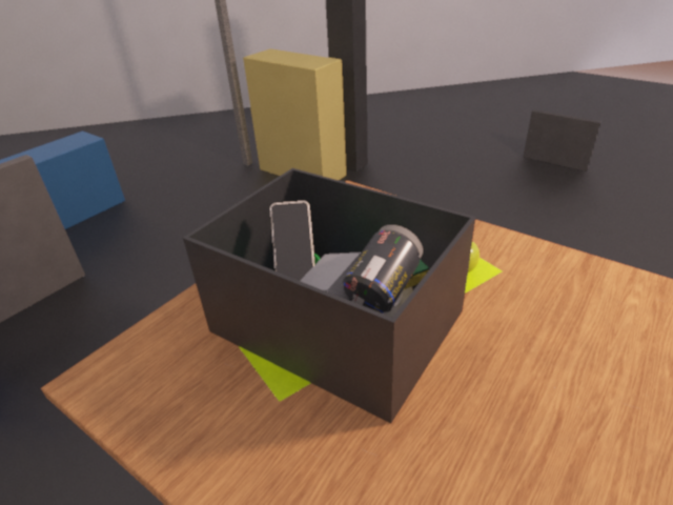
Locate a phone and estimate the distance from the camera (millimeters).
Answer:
[292,239], 891 millimeters

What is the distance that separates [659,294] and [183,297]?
98.7cm

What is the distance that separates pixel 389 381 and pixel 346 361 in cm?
7.5

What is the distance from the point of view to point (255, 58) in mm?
2687

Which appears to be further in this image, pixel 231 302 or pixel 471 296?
pixel 471 296

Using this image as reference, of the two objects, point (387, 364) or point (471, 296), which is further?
point (471, 296)

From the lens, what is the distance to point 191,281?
2.217 metres

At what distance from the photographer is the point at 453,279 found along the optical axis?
2.692 feet

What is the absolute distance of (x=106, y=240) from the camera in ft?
8.302

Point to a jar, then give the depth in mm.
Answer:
(383, 268), 698 mm

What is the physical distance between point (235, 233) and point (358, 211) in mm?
244

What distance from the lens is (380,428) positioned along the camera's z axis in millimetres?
750

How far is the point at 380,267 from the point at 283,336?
0.707 feet

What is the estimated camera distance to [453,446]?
2.355 ft

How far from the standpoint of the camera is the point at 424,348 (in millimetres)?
791

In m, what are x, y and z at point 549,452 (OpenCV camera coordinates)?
(0.314, 0.295, 0.701)

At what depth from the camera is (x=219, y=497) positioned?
0.677 m

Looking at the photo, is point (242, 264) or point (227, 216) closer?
point (242, 264)

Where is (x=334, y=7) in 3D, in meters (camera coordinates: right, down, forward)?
(-0.008, -1.297, 2.557)
